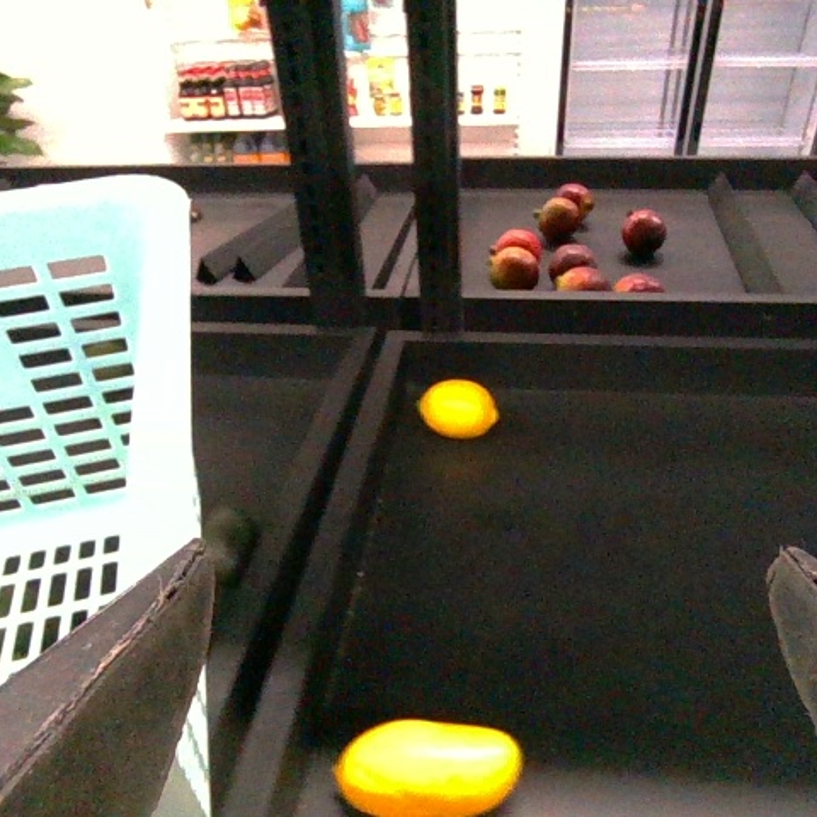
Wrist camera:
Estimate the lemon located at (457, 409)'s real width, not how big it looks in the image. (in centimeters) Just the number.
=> 9.0
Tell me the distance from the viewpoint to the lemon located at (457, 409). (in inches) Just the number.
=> 30.5
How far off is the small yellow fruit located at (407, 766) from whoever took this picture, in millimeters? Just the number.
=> 414
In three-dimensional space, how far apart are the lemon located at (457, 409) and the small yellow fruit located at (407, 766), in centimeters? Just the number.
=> 42.6
